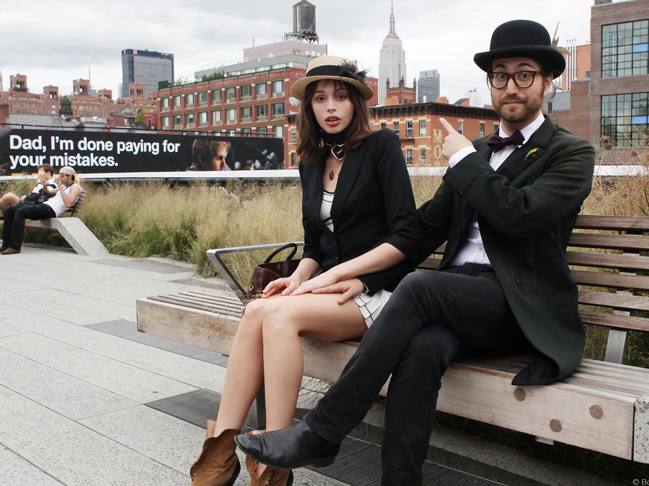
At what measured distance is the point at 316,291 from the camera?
9.00ft

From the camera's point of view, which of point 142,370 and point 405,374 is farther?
point 142,370

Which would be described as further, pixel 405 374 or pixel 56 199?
pixel 56 199

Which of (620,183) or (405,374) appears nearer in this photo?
(405,374)

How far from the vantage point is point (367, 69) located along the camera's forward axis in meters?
3.17

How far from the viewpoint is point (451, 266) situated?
2.85 meters

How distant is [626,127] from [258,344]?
57814 mm

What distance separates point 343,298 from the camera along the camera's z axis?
8.84ft

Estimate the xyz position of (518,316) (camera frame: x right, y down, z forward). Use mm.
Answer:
(656, 250, 2381)

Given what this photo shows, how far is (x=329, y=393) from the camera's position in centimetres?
229

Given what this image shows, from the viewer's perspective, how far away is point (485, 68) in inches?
109

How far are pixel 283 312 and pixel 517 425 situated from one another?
913 millimetres

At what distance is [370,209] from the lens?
3.04 meters

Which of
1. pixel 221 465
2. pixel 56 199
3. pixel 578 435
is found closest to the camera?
pixel 578 435

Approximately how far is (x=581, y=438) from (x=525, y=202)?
0.80 m

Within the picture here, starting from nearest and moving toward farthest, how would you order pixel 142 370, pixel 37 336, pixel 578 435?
1. pixel 578 435
2. pixel 142 370
3. pixel 37 336

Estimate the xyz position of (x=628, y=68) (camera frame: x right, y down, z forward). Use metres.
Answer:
(23.77, -13.68, 54.99)

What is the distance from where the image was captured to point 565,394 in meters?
2.11

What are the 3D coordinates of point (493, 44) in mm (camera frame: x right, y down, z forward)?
(647, -762, 2692)

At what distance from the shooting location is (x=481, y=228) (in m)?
2.62

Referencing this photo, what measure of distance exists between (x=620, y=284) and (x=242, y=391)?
4.97ft

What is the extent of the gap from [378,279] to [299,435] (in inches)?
31.6

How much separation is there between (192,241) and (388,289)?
638cm
